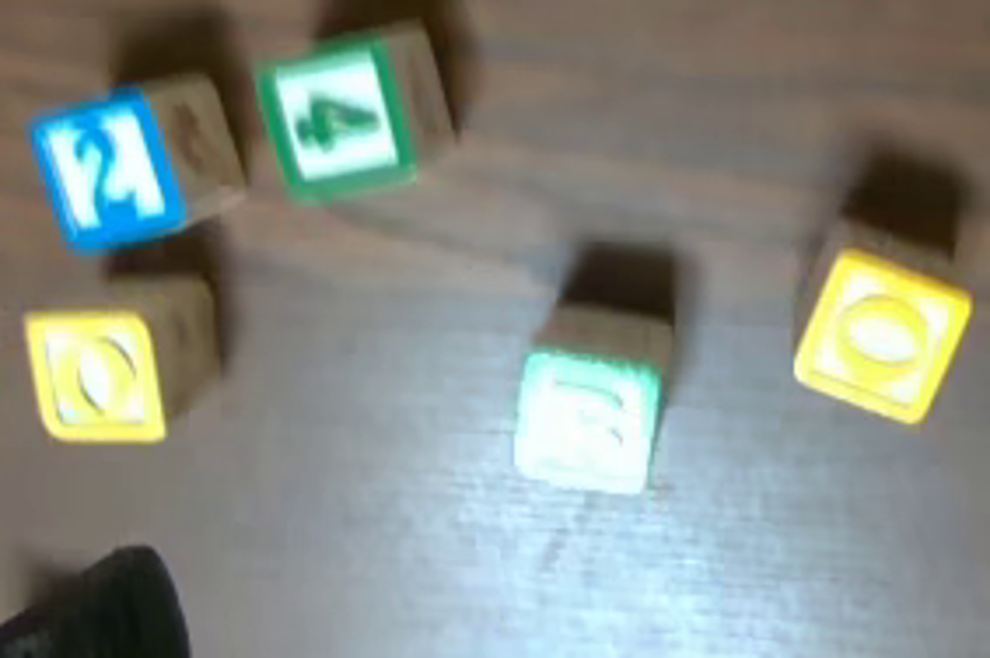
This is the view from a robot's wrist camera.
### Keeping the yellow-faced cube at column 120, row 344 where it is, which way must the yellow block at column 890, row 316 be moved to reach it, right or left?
Left

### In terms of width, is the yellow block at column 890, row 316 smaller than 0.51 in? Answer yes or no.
No

